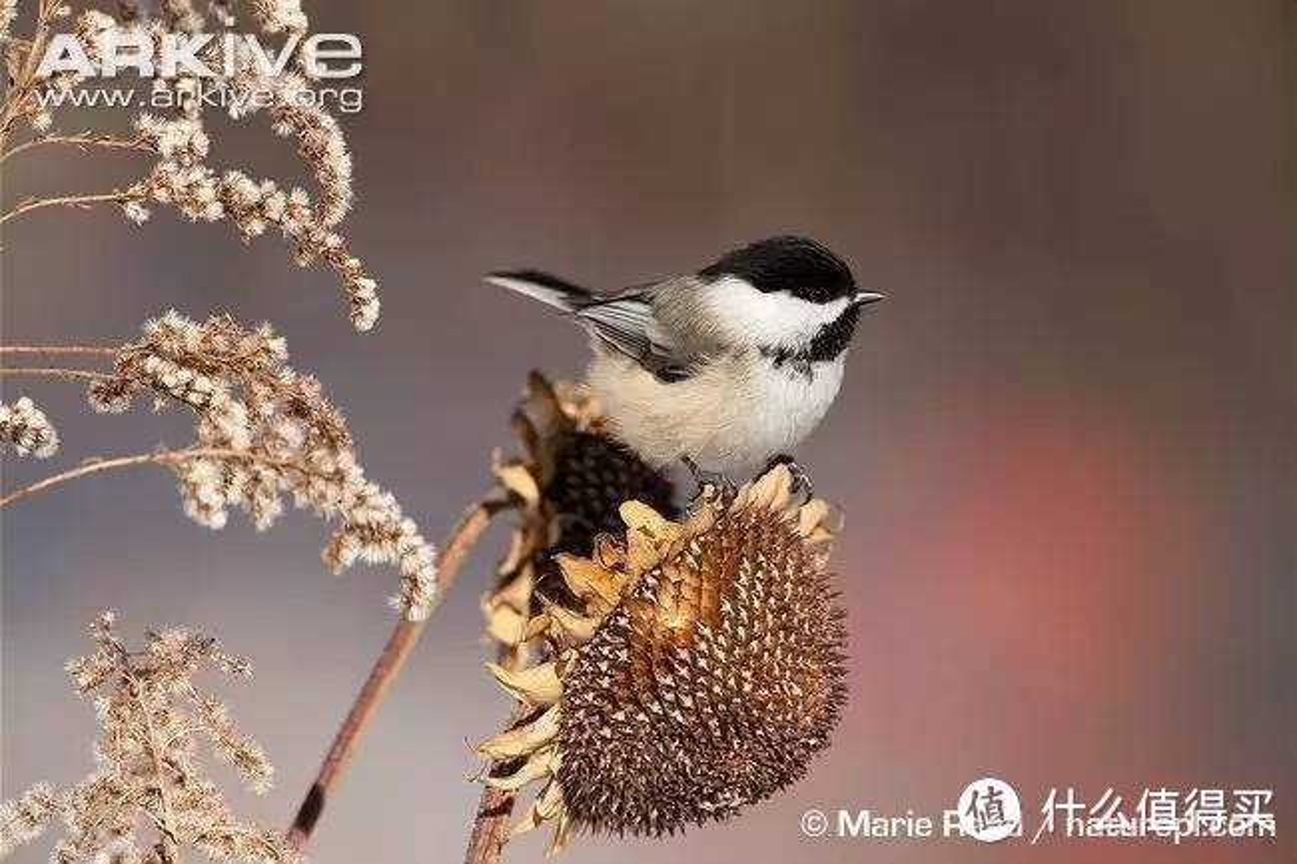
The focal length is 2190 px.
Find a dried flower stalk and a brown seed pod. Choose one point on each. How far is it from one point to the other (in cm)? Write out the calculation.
Dried flower stalk: pixel (388, 667), depth ≈ 52.7 cm
Brown seed pod: pixel (679, 667), depth ≈ 50.5 cm
Difference in the image plane ≈ 7.0 cm
Depth difference = 52.7 − 50.5 = 2.2 cm
Straight-line distance = √(difference in the image plane² + depth difference²) = √(7.0² + 2.2²) = 7.3 cm
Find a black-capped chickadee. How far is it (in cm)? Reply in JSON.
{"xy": [719, 354], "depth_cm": 62.1}
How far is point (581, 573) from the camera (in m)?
0.52
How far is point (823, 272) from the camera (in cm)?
58.5
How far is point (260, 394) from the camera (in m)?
0.43
